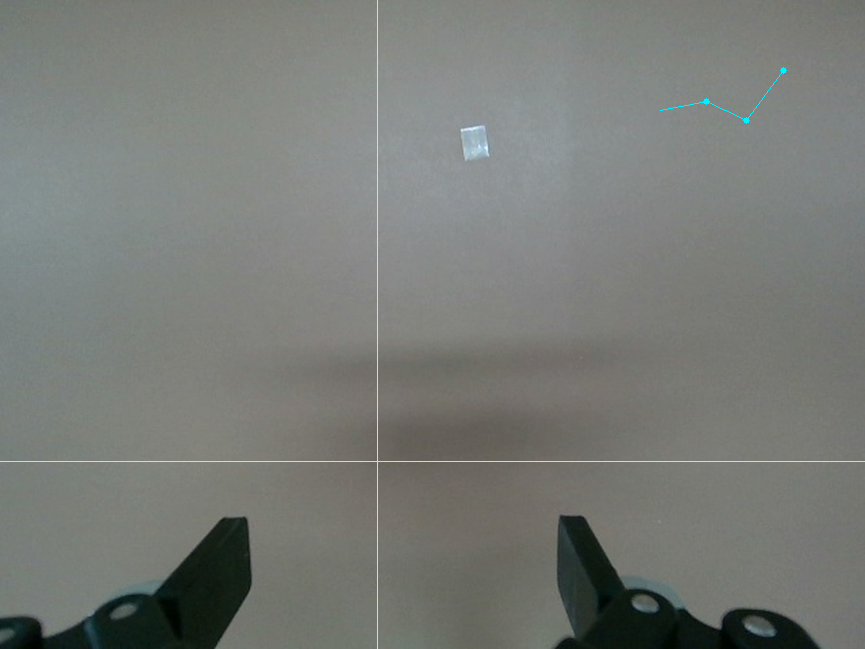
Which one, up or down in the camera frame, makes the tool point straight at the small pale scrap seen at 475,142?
up

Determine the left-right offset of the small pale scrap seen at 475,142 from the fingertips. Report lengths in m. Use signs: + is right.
0.046

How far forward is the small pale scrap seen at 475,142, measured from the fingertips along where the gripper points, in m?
0.357

